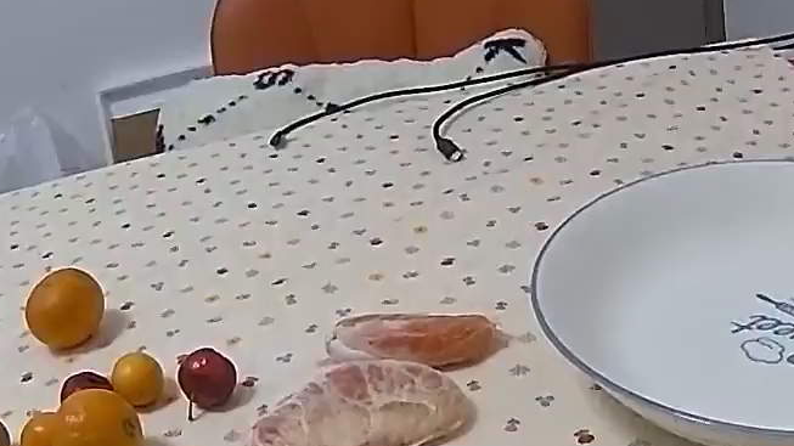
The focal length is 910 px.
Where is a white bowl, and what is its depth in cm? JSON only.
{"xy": [780, 309], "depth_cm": 36.4}
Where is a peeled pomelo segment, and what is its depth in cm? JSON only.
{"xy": [388, 337], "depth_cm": 38.3}
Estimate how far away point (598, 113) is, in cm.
60.2
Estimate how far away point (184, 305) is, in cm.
48.3
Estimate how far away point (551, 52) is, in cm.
95.7
